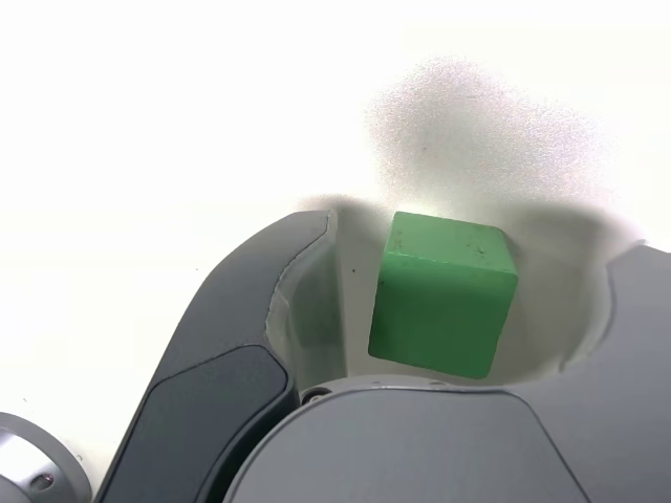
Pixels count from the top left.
Does the width of the green cube exceed 2.1in? Write 1 for yes and 0 for no.
0
